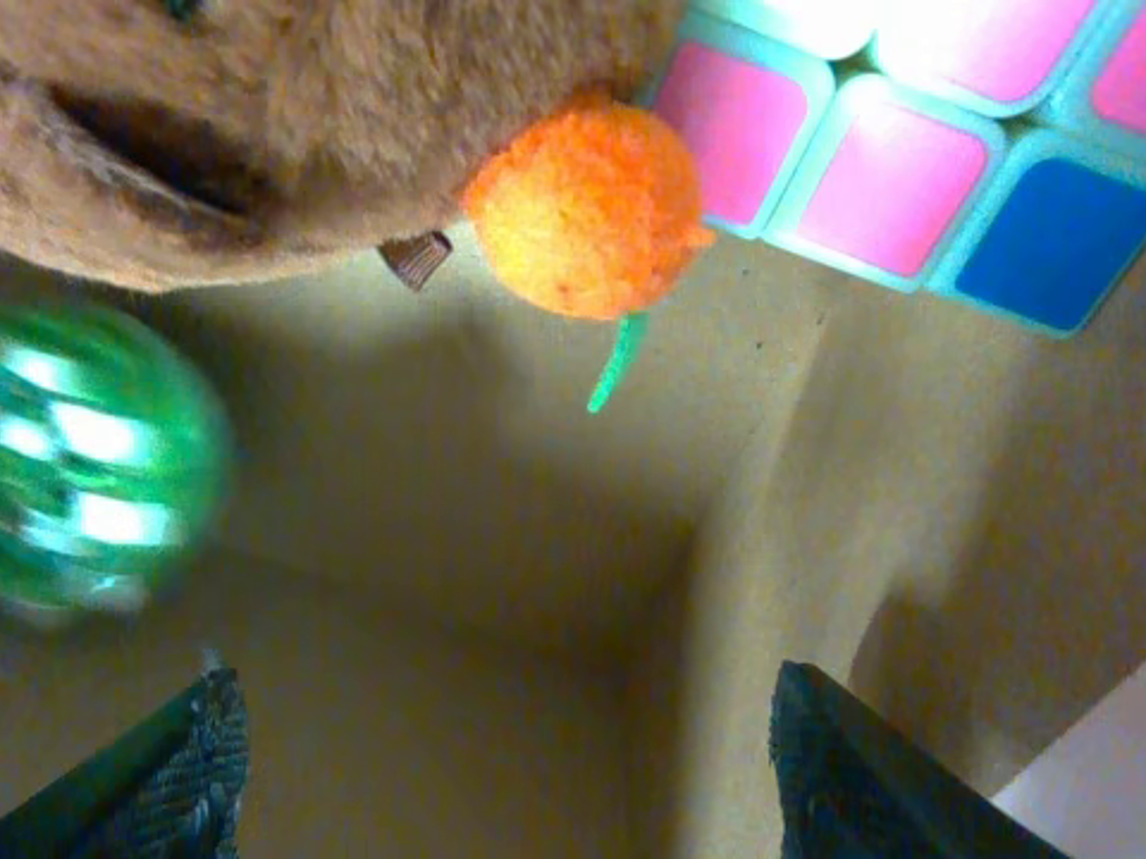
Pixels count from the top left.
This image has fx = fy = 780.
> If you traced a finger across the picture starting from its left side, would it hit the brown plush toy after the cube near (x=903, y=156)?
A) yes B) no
B) no
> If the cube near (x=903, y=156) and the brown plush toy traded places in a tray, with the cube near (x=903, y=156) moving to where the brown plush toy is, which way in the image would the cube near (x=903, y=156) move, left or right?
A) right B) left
B) left
